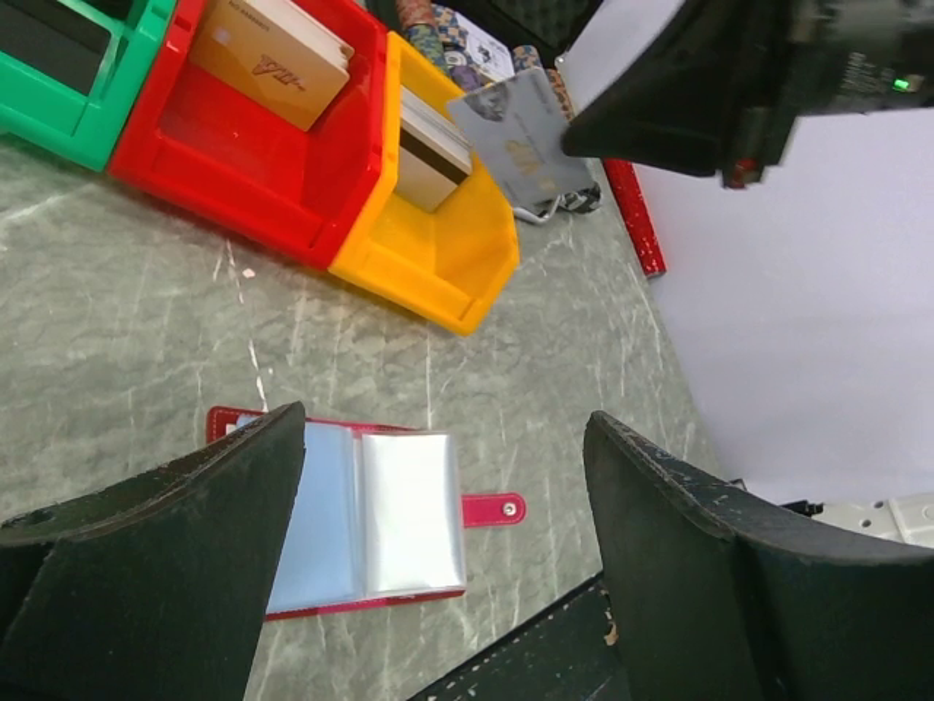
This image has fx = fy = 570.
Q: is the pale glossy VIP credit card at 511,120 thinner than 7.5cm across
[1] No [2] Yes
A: 2
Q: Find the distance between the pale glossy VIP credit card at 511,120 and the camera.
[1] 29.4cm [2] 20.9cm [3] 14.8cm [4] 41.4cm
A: 1
